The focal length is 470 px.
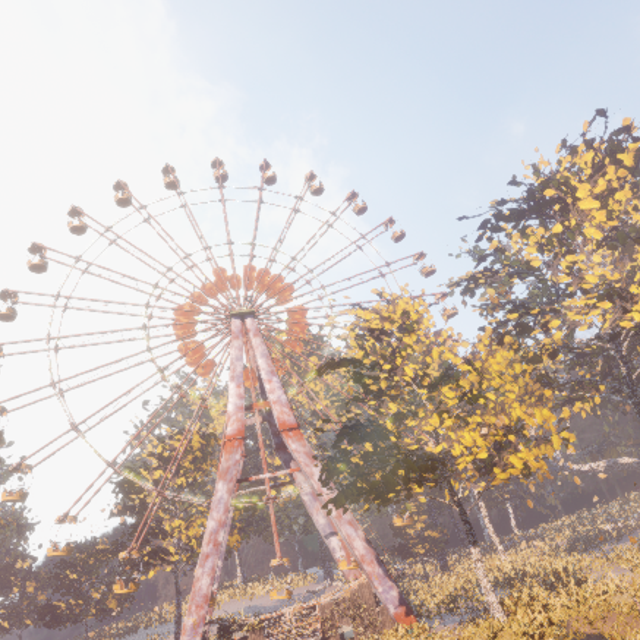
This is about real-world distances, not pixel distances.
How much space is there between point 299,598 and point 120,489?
29.1m

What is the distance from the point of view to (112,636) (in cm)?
5602

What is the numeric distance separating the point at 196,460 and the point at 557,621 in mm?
34258

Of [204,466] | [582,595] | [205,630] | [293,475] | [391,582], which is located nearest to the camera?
[582,595]

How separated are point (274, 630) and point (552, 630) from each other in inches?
701

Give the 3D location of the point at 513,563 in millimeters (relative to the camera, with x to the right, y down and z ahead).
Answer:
(21100, 26560, 50741)

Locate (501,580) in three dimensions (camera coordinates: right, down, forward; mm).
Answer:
(16718, 24014, 42799)

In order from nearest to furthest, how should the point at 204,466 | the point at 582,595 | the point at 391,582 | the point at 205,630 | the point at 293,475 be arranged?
the point at 582,595
the point at 391,582
the point at 205,630
the point at 293,475
the point at 204,466

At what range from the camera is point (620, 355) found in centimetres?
3554

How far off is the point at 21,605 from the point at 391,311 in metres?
55.1

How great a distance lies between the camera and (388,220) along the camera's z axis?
53.2 metres

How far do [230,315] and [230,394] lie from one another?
790 cm

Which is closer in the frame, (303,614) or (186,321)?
(303,614)

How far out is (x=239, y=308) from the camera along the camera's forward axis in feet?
147

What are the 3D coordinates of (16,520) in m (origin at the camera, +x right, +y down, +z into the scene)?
(-38.77, 25.77, 60.38)

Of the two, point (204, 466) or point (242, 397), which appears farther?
point (204, 466)

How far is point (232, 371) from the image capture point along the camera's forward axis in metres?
39.7

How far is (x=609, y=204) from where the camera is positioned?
37.6 meters

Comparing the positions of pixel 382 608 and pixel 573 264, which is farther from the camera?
pixel 573 264

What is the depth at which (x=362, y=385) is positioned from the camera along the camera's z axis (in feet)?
93.2

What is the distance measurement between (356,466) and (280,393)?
14480 millimetres

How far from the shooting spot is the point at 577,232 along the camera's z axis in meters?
37.3

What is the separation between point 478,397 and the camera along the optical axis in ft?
79.1
